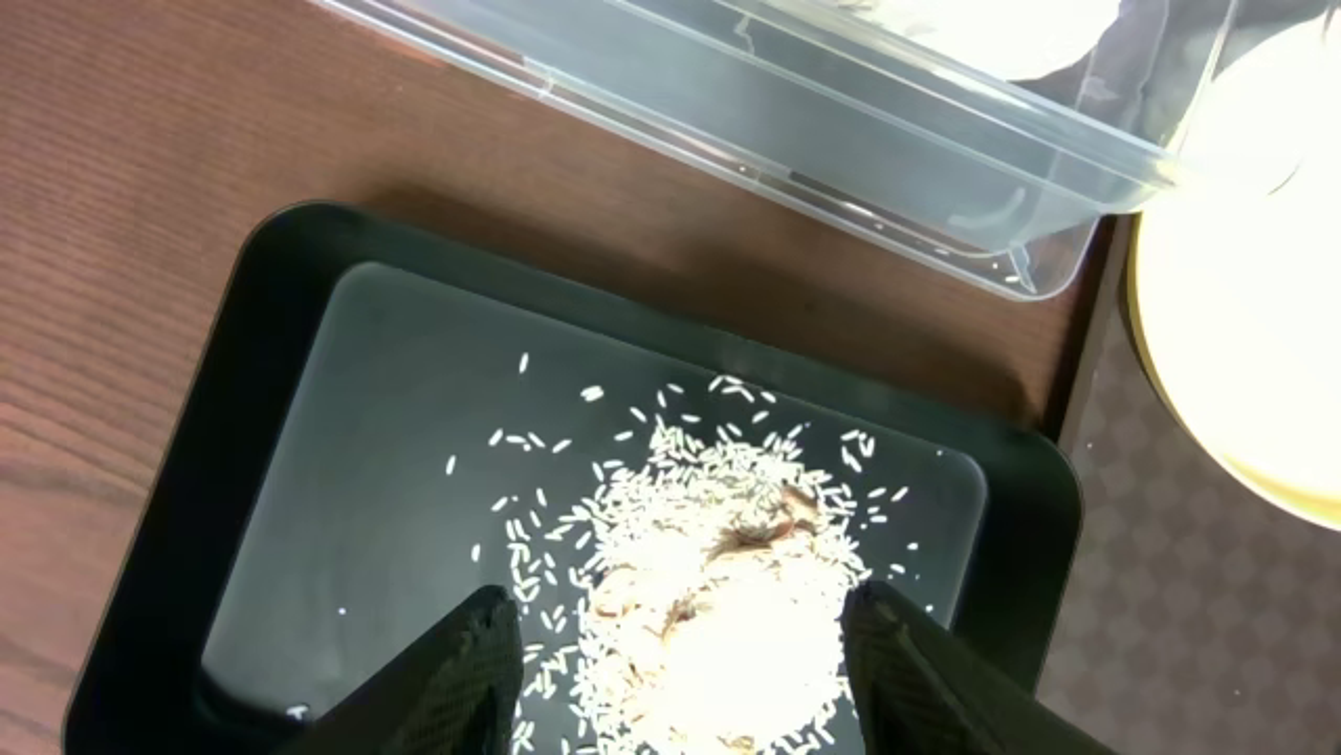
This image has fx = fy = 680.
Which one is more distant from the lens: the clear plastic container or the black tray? the black tray
